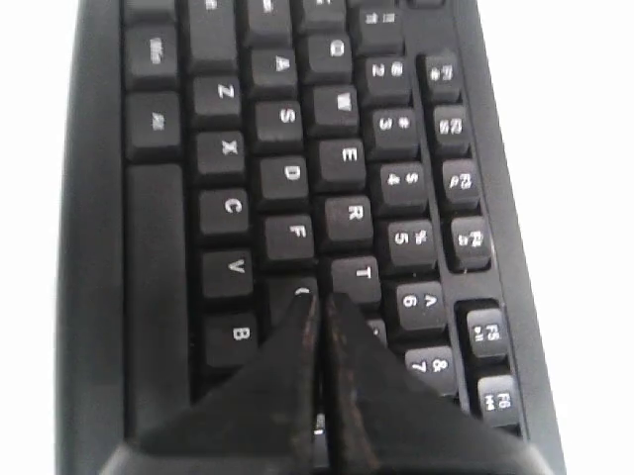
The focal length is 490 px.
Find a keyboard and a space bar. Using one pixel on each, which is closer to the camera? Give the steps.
Keyboard: pixel (269, 150), depth ≈ 15.5 cm
Space bar: pixel (157, 393), depth ≈ 13.5 cm
Depths: 13.5 < 15.5
Closer to the camera: space bar
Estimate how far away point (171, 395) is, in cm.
13.5
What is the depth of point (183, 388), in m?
0.135
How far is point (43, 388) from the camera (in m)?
0.148
